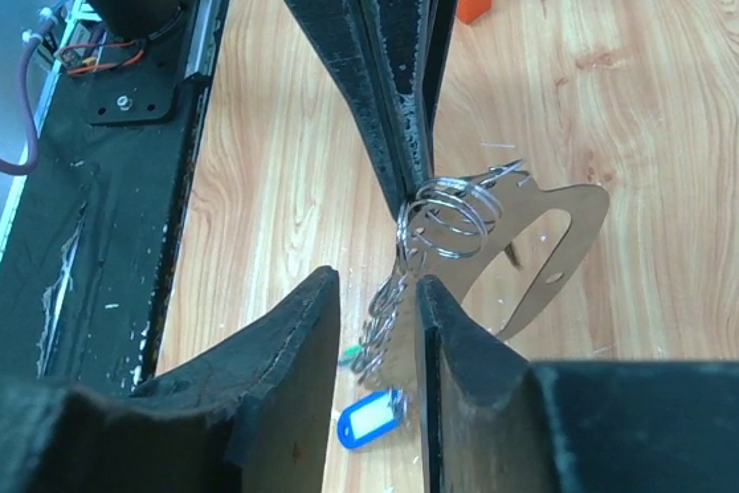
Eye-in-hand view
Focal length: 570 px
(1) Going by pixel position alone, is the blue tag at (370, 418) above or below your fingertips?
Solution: below
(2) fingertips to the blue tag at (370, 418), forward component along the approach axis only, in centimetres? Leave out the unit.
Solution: 3
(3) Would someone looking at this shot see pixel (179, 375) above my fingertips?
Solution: no
